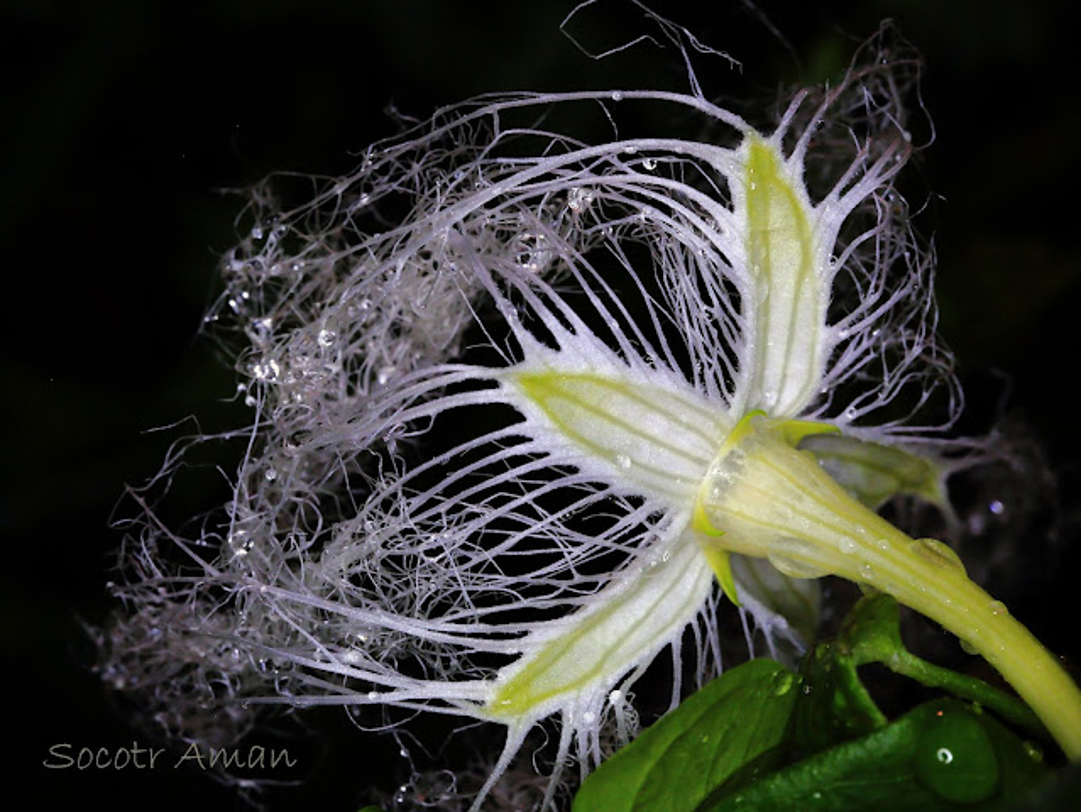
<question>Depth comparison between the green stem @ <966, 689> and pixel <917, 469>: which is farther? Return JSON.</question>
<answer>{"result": "pixel <917, 469>"}</answer>
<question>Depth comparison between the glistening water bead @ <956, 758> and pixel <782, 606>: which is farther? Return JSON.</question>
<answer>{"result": "pixel <782, 606>"}</answer>
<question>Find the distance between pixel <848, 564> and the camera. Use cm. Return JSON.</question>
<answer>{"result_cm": 14.1}</answer>
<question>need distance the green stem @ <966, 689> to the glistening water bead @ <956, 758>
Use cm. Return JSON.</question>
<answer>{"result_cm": 1.2}</answer>
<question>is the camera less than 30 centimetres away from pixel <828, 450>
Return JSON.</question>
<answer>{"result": true}</answer>
